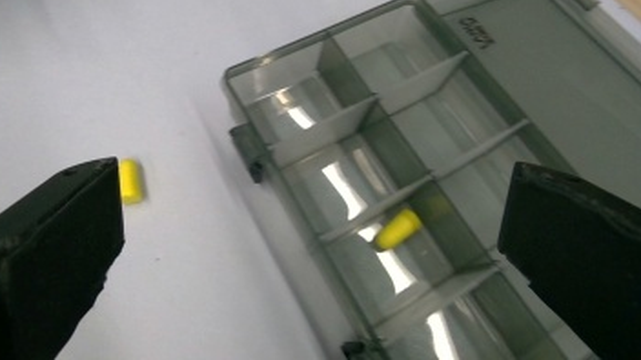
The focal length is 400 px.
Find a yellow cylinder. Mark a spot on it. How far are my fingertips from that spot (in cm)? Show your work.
Where the fingertips would meet: at (302, 164), depth ≈ 11.2 cm
Yellow cylinder: at (403, 226), depth ≈ 20.7 cm
Ahead = object depth - fingertip depth = 20.7 - 11.2 = 9.5 cm
Right of the fingertips ≈ 6.1 cm
Down from the fingertips ≈ 3.8 cm
Straight-line distance = √(ahead² + right² + down²) = √(9.5² + 6.1² + 3.8²) = 11.9 cm
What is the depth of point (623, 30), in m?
0.276
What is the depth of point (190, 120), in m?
0.241
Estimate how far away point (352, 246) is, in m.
0.213
